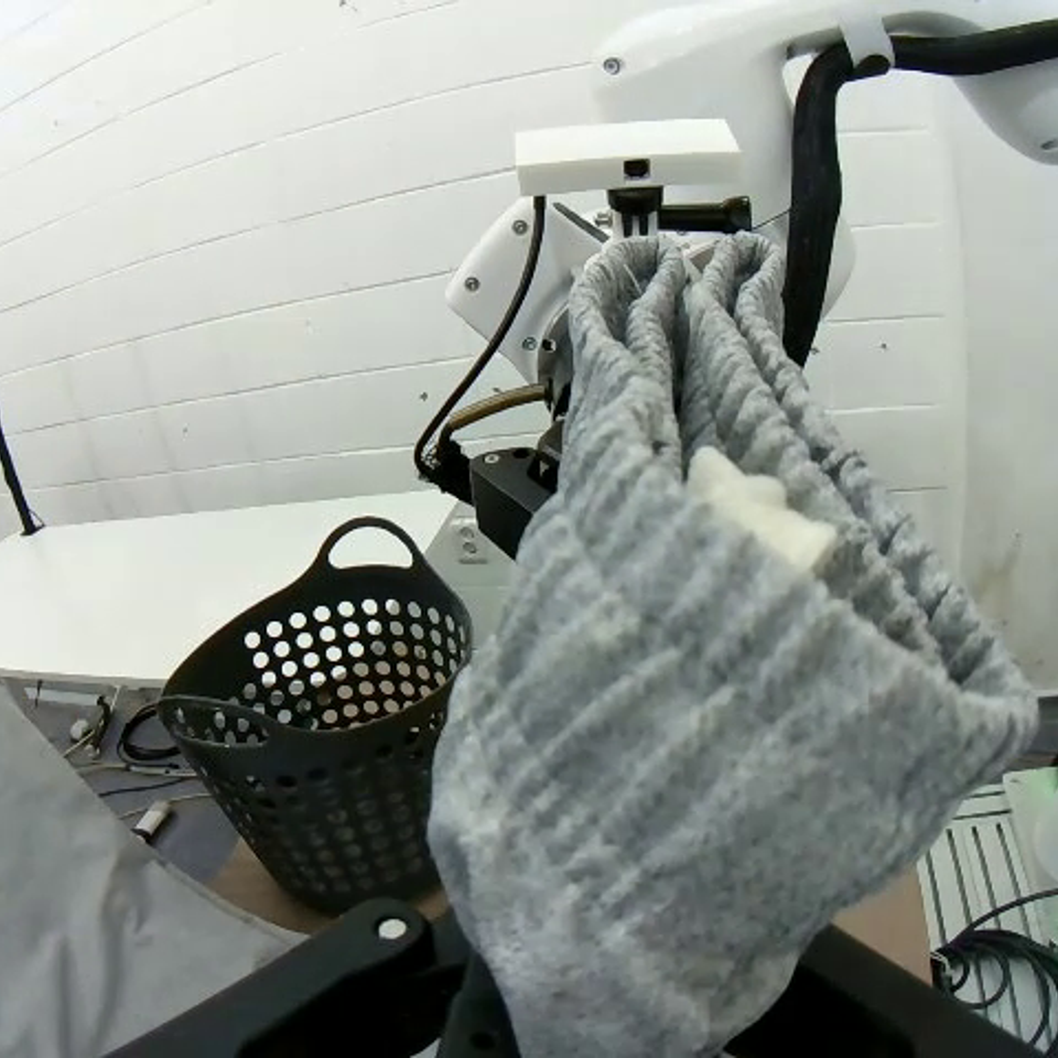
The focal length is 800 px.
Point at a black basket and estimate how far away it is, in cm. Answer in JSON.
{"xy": [364, 629], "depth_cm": 70.5}
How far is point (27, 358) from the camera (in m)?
2.131
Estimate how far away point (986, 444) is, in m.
1.518
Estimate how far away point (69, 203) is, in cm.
189.8
